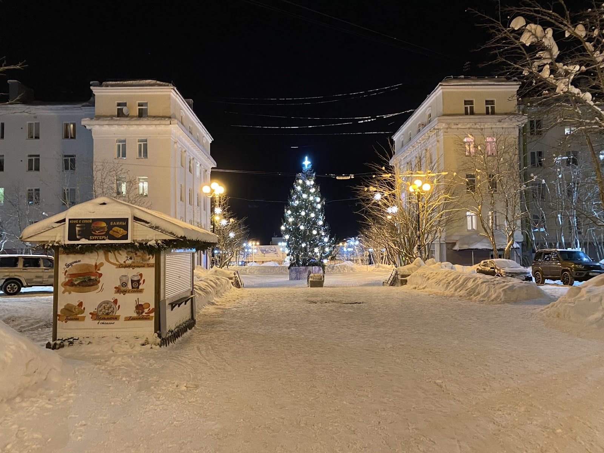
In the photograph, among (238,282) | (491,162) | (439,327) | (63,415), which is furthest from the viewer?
(491,162)

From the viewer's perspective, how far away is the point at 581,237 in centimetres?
4550

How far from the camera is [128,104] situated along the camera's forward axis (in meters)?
39.4

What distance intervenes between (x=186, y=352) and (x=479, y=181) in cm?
3149

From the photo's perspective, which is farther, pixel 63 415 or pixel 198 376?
pixel 198 376

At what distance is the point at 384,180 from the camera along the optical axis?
34.7 meters

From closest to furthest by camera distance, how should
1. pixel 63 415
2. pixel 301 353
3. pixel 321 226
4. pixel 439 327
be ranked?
1. pixel 63 415
2. pixel 301 353
3. pixel 439 327
4. pixel 321 226

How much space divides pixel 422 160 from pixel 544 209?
12.6 m

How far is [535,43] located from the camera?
10273mm

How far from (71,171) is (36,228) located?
123 ft

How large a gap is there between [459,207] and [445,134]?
6835 millimetres

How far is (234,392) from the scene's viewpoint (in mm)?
6078

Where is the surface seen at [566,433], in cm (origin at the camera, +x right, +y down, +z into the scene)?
(279, 219, 475)

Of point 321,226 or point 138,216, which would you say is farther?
point 321,226

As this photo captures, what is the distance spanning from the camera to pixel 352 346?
8.77m

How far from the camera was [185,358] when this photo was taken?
26.0 feet

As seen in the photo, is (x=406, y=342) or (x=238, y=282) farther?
(x=238, y=282)

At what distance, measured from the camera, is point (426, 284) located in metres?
19.9

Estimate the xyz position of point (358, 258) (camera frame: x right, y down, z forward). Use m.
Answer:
(8.46, 4.69, 66.94)

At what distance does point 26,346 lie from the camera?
5.82 meters

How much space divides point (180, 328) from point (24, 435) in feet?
16.8

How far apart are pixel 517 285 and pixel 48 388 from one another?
14050mm

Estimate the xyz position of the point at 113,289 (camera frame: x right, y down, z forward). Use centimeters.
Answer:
(-354, 119, 843)
